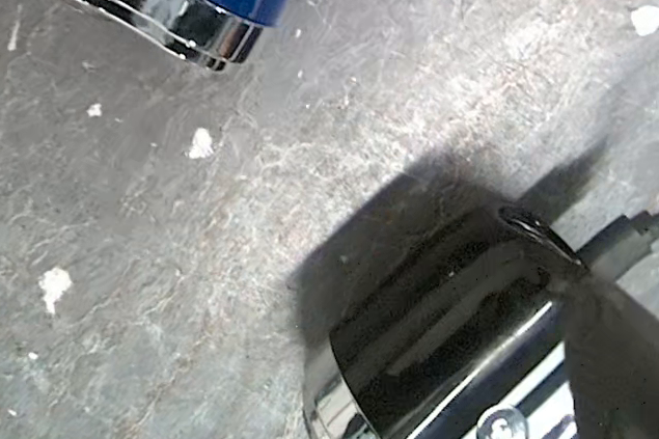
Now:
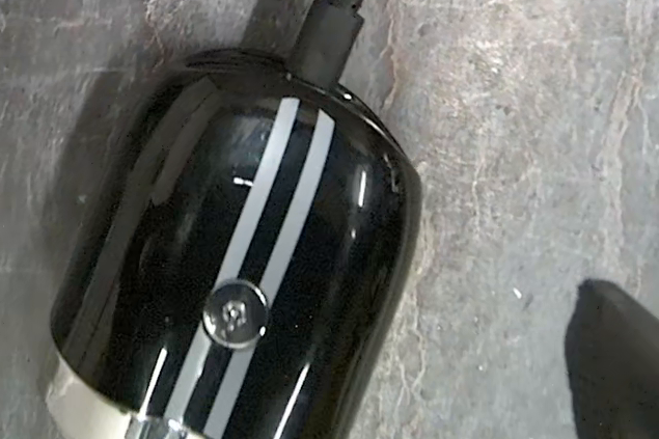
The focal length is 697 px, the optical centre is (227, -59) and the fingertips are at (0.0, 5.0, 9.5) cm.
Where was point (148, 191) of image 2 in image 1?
[455, 303]
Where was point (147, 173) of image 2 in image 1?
[459, 290]
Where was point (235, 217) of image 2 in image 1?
[531, 367]
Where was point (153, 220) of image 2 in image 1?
[464, 332]
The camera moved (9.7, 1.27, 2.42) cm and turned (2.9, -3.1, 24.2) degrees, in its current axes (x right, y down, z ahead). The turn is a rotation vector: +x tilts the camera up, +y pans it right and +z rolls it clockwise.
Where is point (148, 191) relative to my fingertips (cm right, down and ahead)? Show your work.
Same point in image 1: (455, 303)
Lens distortion: small
Without the rotation = (455, 303) rotated by (-2.9, 3.1, -24.2) degrees = (646, 217)
Parallax in x = 646 - 148 = 498 px
Pixels from centre = 646 - 227 = 419 px
Depth = (focal length * move right - pixels from centre * move ahead) / parallax = (697 * 9.7 - 419 * 2.42) / 498 = (6760.9 - 1013.98) / 498 = 5746.92 / 498 = 11.5 cm
Right of the camera: about -1.3 cm
Down from the camera: about 3.9 cm
From the fingertips = (right, down, depth) - fingertips = (-1.3, 3.9, 11.5) - (0.0, 5.0, 9.5) = (-1.3, -1.1, 2.0) cm
Would the fingertips close on that exact spot? no
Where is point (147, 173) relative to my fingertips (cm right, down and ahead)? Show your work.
Same point in image 1: (459, 290)
Lens distortion: small
Without the rotation = (459, 290) rotated by (-2.9, 3.1, -24.2) degrees = (644, 202)
Parallax in x = 644 - 147 = 497 px
Pixels from centre = 644 - 227 = 417 px
Depth = (focal length * move right - pixels from centre * move ahead) / parallax = (697 * 9.7 - 417 * 2.42) / 497 = (6760.9 - 1009.14) / 497 = 5751.76 / 497 = 11.6 cm
Right of the camera: about -1.3 cm
Down from the camera: about 3.6 cm
From the fingertips = (right, down, depth) - fingertips = (-1.3, 3.6, 11.6) - (0.0, 5.0, 9.5) = (-1.3, -1.4, 2.1) cm
Would the fingertips close on that exact spot? no
